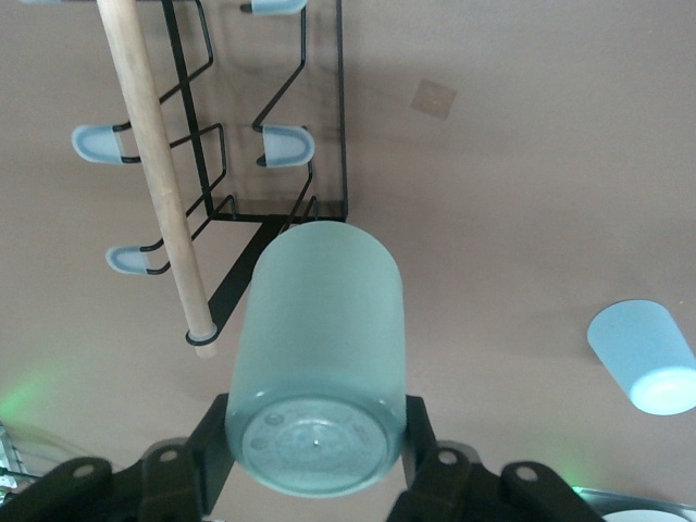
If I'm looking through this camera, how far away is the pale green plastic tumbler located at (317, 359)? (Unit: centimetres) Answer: 13cm or so.
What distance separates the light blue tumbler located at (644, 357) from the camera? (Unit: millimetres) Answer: Estimated at 352mm.
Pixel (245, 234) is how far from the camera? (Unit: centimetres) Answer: Roughly 41cm.
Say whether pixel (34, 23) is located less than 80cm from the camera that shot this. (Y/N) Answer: Y
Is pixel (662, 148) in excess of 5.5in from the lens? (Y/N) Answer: Y
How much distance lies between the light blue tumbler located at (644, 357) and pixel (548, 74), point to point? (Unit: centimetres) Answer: ~25cm
